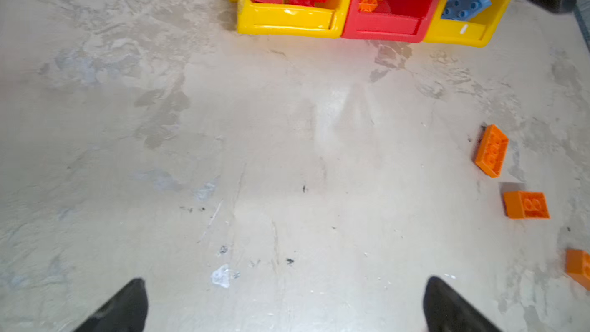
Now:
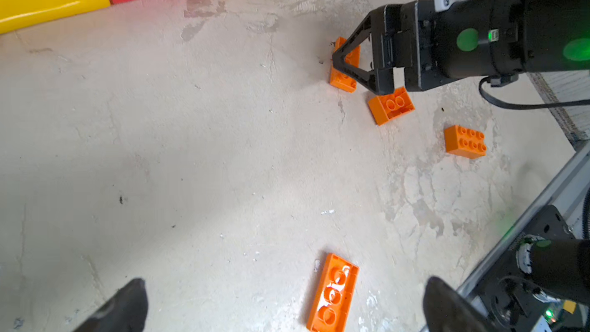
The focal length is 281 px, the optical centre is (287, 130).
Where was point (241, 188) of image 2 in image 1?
[387, 220]
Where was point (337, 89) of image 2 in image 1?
[478, 169]
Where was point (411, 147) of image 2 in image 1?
[532, 251]
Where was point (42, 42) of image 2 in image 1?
[281, 47]
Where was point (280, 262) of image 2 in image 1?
[404, 300]
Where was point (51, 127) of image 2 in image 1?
[273, 113]
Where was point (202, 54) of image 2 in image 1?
[381, 97]
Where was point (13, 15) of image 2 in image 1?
[286, 26]
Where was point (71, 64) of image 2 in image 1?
[295, 70]
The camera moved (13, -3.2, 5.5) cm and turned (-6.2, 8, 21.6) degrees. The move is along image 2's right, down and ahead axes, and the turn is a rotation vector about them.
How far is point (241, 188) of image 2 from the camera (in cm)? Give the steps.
Same point in image 1: (387, 220)
Lens distortion: small
Corrected for the turn = (387, 220) rotated by (6.2, -8, -21.6) degrees = (362, 152)
Shift in x = 362 − 241 = 121 px
Pixels from centre = 362 − 287 = 75 px
Depth = (focal length × move right − pixels from centre × move ahead) ÷ shift = (281 × 13 − 75 × 5.5) ÷ 121 = (3653 − 412.5) ÷ 121 = 3240.5 ÷ 121 = 26.8 cm
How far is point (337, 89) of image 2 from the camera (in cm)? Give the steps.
Same point in image 1: (478, 169)
Lens distortion: small
Corrected for the turn = (478, 169) rotated by (6.2, -8, -21.6) degrees = (422, 77)
Shift in x = 422 − 337 = 85 px
Pixels from centre = 422 − 287 = 135 px
Depth = (focal length × move right − pixels from centre × move ahead) ÷ shift = (281 × 13 − 135 × 5.5) ÷ 85 = (3653 − 742.5) ÷ 85 = 2910.5 ÷ 85 = 34.2 cm
